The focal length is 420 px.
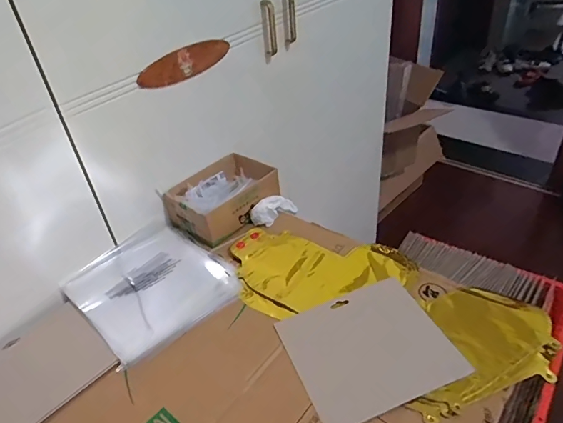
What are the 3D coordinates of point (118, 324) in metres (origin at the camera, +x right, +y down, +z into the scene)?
(-0.240, 0.166, 0.598)

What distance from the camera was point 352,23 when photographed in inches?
47.18

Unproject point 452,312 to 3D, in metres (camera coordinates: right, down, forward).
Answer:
(0.234, 0.139, 0.596)

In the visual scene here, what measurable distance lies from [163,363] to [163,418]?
73mm

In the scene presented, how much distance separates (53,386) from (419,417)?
1.502 ft

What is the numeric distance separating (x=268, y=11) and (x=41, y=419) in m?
0.752

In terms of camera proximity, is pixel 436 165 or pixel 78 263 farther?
pixel 436 165

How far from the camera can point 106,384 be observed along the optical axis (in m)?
0.529

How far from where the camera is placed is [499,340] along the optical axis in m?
0.558

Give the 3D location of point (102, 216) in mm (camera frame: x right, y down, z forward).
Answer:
(-303, 9, 685)

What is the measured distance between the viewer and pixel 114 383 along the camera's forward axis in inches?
20.81

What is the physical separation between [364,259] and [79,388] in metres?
0.446

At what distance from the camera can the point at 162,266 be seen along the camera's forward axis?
0.692 m

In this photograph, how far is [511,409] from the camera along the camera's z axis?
739 mm

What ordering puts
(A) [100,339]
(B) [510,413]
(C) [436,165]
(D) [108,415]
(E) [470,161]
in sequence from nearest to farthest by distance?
(D) [108,415] → (A) [100,339] → (B) [510,413] → (C) [436,165] → (E) [470,161]

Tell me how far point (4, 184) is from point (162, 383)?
36.3 centimetres

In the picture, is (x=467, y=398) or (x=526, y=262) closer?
(x=467, y=398)

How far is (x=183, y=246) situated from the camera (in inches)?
28.60

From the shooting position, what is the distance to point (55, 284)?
65.0 centimetres

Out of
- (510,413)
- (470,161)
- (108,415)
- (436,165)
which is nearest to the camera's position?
(108,415)

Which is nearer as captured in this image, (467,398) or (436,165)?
(467,398)

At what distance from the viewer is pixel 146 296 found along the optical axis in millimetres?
640

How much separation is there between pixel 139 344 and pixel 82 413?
107 mm
